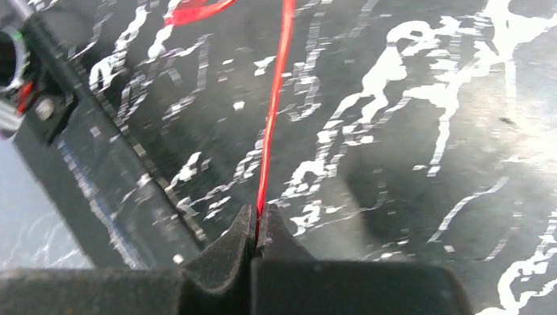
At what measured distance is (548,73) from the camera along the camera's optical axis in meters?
0.177

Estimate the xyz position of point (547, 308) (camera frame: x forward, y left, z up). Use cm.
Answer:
(17.7, -14.1, -7.9)

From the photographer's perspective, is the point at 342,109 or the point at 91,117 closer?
the point at 342,109

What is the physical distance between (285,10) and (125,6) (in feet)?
0.528

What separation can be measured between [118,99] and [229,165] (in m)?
0.135

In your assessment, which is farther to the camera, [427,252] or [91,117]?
[91,117]

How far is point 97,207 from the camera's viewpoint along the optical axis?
332 millimetres

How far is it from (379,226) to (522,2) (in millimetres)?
144

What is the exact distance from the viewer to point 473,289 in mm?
192

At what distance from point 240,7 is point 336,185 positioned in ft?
0.485

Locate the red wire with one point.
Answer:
[273,95]

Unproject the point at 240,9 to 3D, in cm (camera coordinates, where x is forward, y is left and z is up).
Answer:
(25.9, 2.8, 10.9)

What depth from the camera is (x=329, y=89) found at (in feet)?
0.752

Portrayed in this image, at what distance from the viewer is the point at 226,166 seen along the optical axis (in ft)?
0.870

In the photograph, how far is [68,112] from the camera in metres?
0.347

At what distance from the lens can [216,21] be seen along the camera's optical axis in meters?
0.268

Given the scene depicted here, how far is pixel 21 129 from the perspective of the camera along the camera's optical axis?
0.388 m

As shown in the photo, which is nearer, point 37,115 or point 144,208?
point 144,208
